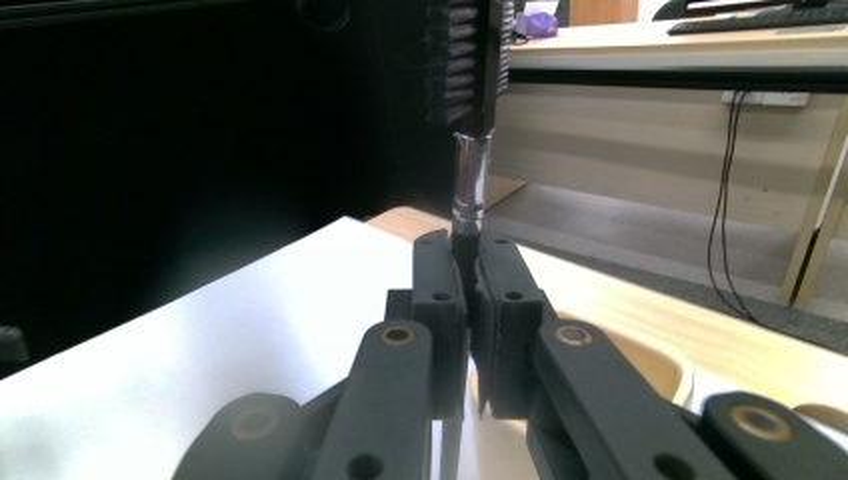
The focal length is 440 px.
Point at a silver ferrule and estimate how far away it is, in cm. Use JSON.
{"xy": [473, 145], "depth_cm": 8.5}
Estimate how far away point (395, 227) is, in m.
0.62
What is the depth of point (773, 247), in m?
1.23
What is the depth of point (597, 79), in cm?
95.0
